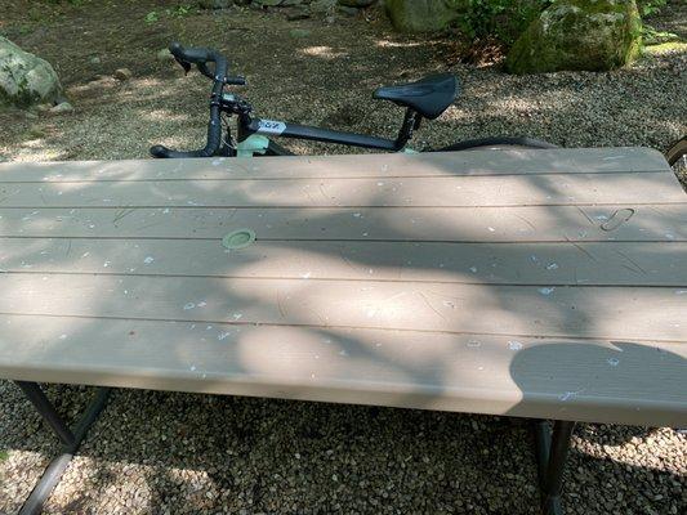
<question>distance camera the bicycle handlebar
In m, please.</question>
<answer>2.23 metres</answer>
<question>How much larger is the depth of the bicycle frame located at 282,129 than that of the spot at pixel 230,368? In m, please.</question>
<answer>0.87 metres</answer>
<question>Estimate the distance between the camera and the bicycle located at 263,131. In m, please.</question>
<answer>2.37 metres</answer>
